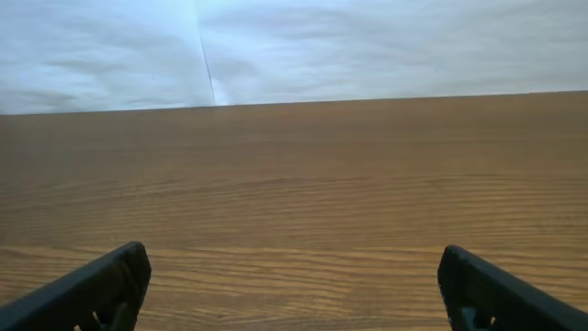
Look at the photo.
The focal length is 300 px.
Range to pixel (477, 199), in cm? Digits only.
36.0

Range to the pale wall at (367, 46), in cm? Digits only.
55.8

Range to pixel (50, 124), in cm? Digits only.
63.4

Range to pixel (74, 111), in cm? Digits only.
68.8

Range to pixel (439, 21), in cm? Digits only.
52.5

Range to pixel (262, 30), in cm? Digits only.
55.5

